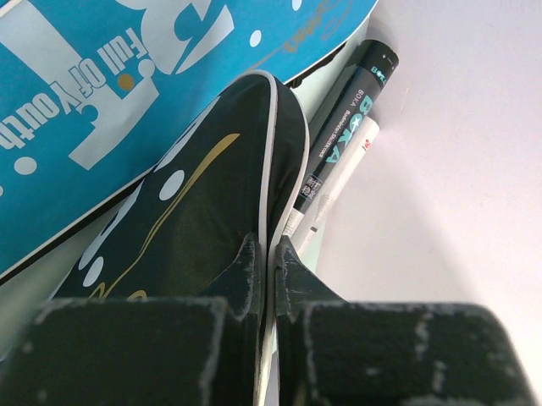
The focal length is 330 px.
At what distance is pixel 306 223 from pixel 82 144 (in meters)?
0.367

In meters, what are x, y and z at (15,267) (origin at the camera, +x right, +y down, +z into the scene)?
(-0.198, 0.048, 0.251)

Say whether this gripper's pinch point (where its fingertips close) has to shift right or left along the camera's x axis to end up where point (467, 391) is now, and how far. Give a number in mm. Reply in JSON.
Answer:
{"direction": "right", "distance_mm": 19}

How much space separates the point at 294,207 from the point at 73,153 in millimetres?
306

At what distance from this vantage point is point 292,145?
0.536 feet

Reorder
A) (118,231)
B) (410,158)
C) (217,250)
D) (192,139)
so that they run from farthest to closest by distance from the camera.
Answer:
(410,158), (118,231), (192,139), (217,250)

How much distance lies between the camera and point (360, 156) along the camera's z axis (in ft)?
1.852

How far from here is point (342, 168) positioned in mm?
547

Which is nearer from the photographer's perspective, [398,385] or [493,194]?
[398,385]

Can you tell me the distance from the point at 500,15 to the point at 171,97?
1.355ft

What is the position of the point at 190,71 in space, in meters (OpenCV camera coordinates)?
(-0.071, -0.114, 0.280)

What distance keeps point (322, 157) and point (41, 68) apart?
35.1 cm

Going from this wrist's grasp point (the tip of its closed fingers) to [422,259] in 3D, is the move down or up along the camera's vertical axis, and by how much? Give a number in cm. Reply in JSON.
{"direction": "down", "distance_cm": 8.9}

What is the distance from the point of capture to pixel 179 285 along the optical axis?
17.0 cm

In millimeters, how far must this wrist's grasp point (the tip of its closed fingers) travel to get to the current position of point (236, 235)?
17

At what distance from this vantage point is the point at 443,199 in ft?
1.852

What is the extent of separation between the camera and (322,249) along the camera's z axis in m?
0.847

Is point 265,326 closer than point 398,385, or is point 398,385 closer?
point 398,385

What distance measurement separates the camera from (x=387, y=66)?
48.3 cm

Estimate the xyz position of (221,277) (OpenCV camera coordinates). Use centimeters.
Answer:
(-1.5, 2.1, 9.7)

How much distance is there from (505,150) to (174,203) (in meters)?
0.479

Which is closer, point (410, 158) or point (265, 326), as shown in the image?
point (265, 326)

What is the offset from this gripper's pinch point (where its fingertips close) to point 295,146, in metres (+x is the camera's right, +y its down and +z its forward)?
(0.013, -0.047, 0.013)

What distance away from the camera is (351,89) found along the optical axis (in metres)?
0.478

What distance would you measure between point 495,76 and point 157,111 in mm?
434

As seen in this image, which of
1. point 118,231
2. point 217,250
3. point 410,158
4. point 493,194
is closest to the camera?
point 217,250

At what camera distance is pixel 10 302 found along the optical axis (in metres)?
0.279
